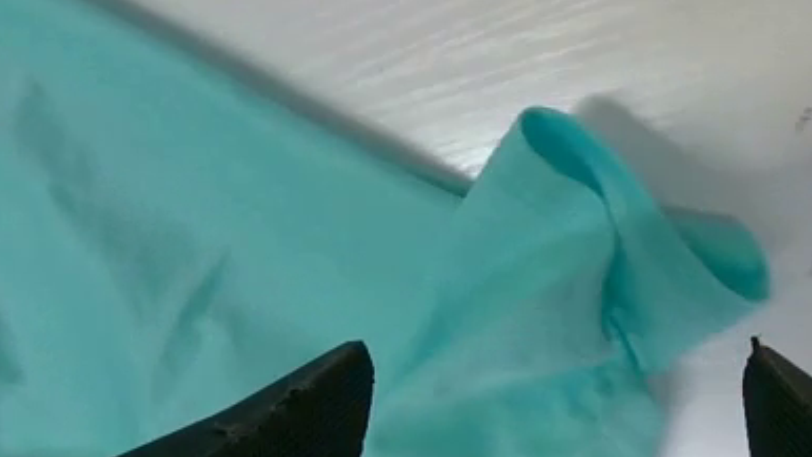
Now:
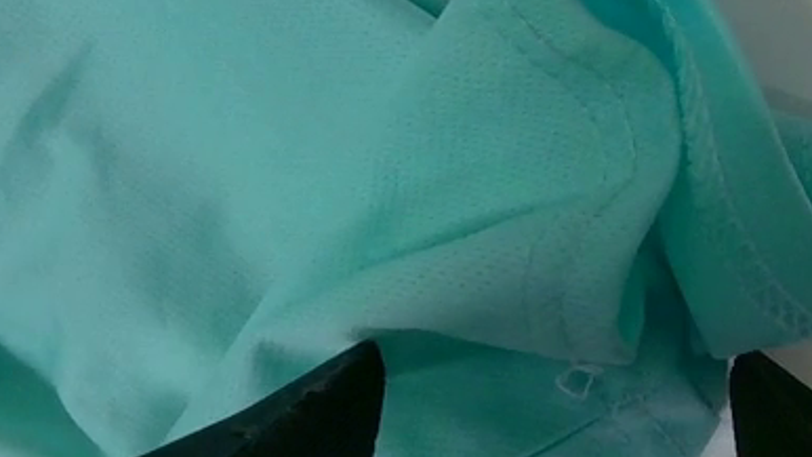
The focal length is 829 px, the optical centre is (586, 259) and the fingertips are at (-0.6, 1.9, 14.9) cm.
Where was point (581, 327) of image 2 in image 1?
[573, 370]
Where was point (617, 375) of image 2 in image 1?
[599, 399]
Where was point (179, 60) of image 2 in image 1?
[292, 252]
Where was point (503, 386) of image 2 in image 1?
[534, 417]
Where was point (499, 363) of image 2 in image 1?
[529, 401]
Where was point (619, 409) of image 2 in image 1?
[604, 423]
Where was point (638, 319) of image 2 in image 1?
[605, 356]
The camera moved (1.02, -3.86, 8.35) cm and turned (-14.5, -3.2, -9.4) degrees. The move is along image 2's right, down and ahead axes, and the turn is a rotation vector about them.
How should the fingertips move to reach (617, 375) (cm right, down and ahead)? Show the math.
Match in image 1: (599, 399)
Lens distortion: small
Corrected for the turn = (599, 399) rotated by (14.5, 3.2, 9.4) degrees = (639, 193)
Parallax in y = 193 - 375 = -182 px
Pixels from centre = 193 - 259 = -66 px
Depth = (focal length * move down - pixels from centre * move ahead) / parallax = (829 * (-3.86) - (-66) * 8.35) / (-182) = (-3199.94 - (-551.1)) / (-182) = -2648.84 / (-182) = 14.6 cm
Right of the camera = (x - centre x) * depth / focal length = (617 - 586) * 14.6 / 829 = 0.5 cm
Down from the camera = (y - centre y) * depth / focal length = (375 - 259) * 14.6 / 829 = 2.0 cm
From the fingertips = (right, down, depth) - fingertips = (0.5, 2.0, 14.6) - (-0.6, 1.9, 14.9) = (1.1, 0.1, -0.3) cm
Would closing now pinch that exact spot? yes
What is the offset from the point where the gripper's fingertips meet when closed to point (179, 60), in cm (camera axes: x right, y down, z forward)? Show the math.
Match in image 1: (292, 252)
Lens distortion: small
Corrected for the turn = (292, 252) rotated by (14.5, 3.2, 9.4) degrees = (355, -6)
Parallax in x = 355 - 179 = 176 px
Pixels from centre = 355 - 586 = -231 px
Depth = (focal length * move right - pixels from centre * move ahead) / parallax = (829 * 1.02 - (-231) * 8.35) / 176 = (845.58 - (-1928.85)) / 176 = 2774.43 / 176 = 15.8 cm
Right of the camera = (x - centre x) * depth / focal length = (179 - 586) * 15.8 / 829 = -7.8 cm
Down from the camera = (y - centre y) * depth / focal length = (60 - 259) * 15.8 / 829 = -3.8 cm
From the fingertips = (right, down, depth) - fingertips = (-7.8, -3.8, 15.8) - (-0.6, 1.9, 14.9) = (-7.2, -5.7, 0.9) cm
Would closing now pinch that exact spot? no
